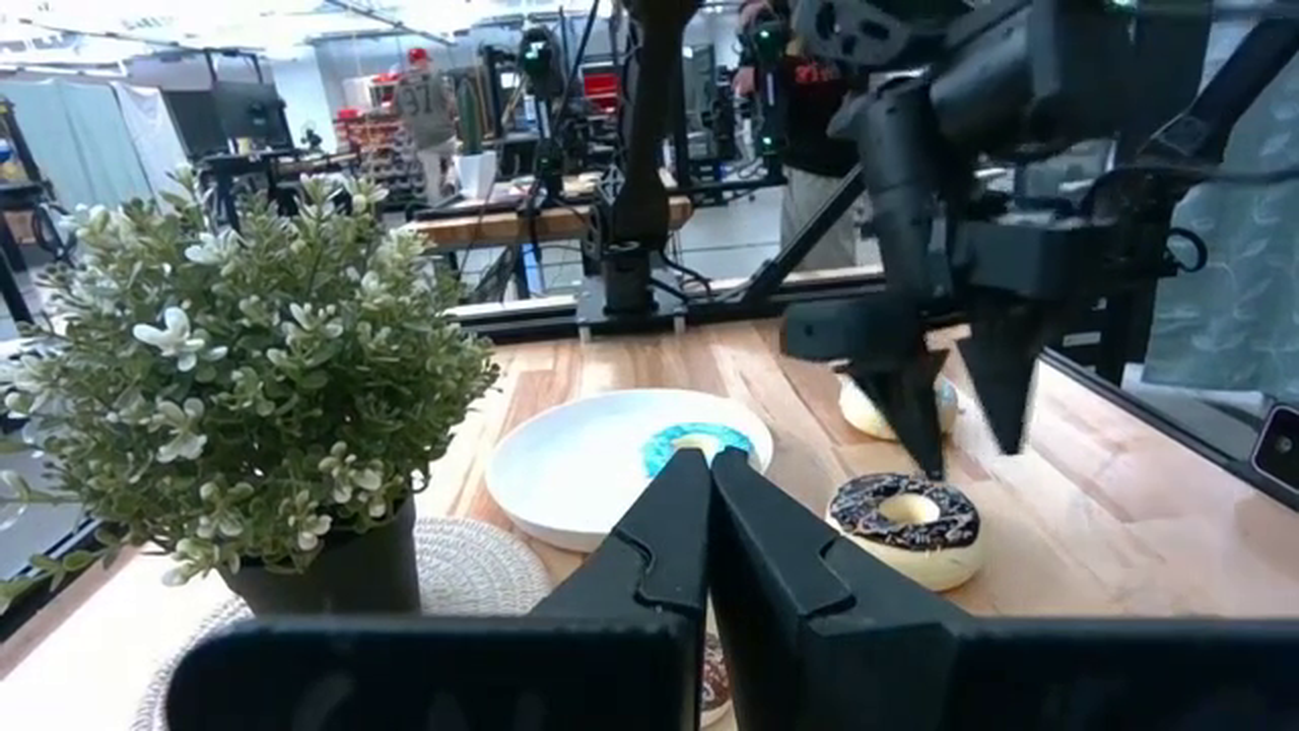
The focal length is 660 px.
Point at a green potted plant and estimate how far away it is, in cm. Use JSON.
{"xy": [250, 374], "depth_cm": 21.5}
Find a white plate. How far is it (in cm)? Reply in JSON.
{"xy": [565, 470], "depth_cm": 47.3}
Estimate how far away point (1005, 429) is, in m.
0.373
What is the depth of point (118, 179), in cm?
353.1
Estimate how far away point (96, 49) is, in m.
3.381
